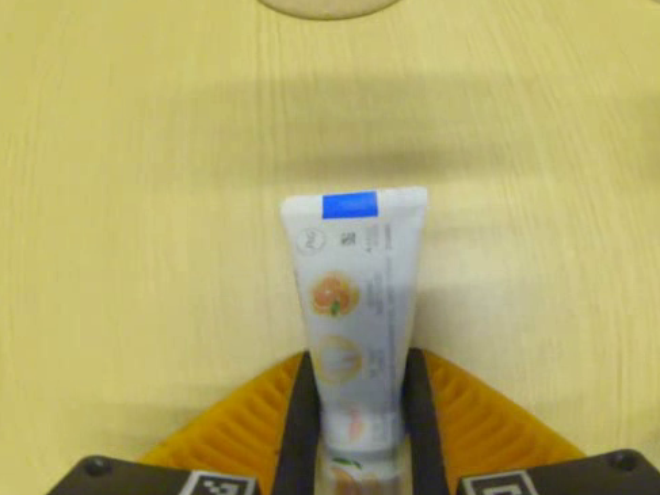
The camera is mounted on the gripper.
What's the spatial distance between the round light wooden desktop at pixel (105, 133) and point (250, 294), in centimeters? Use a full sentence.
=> The round light wooden desktop at pixel (105, 133) and point (250, 294) are 10.0 cm apart.
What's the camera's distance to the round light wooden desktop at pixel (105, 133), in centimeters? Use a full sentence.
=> In camera coordinates, the round light wooden desktop at pixel (105, 133) has a depth of 16.2 cm.
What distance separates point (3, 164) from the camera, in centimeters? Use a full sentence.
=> Point (3, 164) appears at a camera distance of 16.4 cm.
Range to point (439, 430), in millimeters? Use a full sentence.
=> The camera is separated from point (439, 430) by 102 mm.
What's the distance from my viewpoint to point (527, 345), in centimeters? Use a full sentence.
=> The camera sees point (527, 345) at a depth of 14.2 cm.
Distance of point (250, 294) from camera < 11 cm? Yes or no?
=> no
